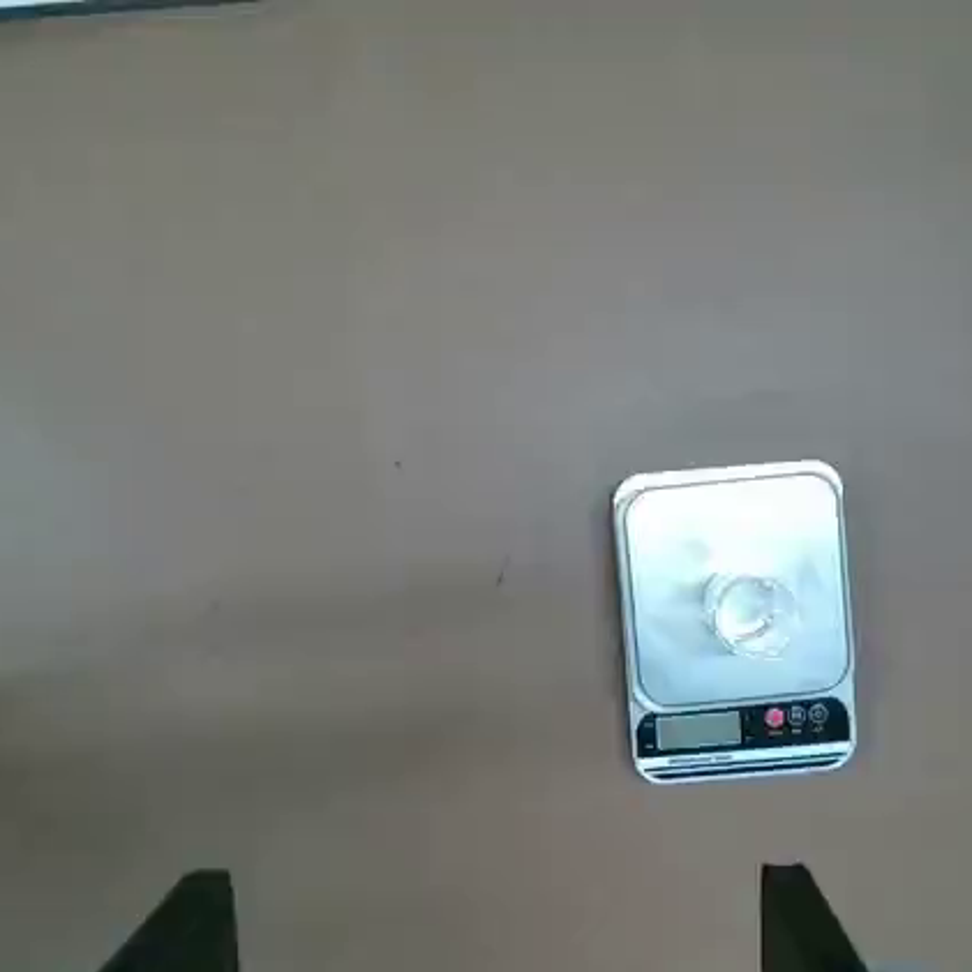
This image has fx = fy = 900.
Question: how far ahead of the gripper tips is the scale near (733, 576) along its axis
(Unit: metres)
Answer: 0.414

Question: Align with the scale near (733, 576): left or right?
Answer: right

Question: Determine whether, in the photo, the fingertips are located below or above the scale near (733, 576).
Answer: below

